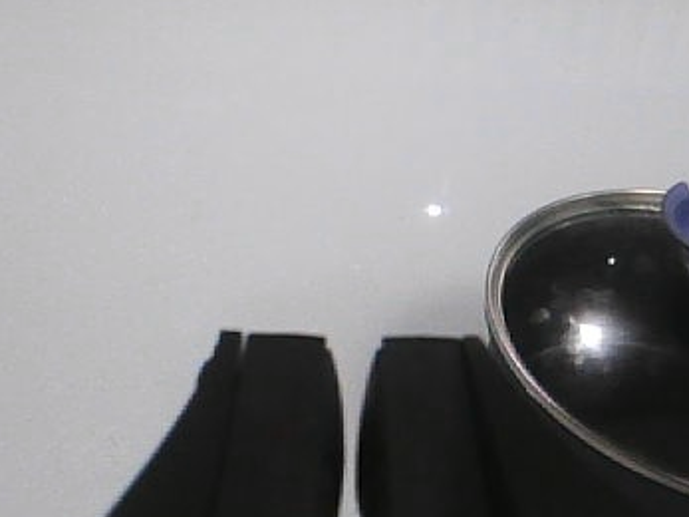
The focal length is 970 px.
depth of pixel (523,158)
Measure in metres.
0.618 m
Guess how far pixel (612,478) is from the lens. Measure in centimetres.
32.5 cm
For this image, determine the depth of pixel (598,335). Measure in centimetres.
36.1 cm
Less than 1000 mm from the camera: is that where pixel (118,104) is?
yep
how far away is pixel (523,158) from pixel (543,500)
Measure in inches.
21.6 in
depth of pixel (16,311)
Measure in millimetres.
486 mm
